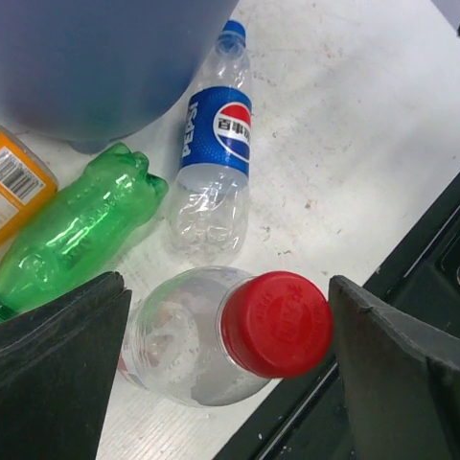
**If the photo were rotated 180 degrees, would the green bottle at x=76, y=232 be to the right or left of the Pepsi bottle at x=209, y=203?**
right

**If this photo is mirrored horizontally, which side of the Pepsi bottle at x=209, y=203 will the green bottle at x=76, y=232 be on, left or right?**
right

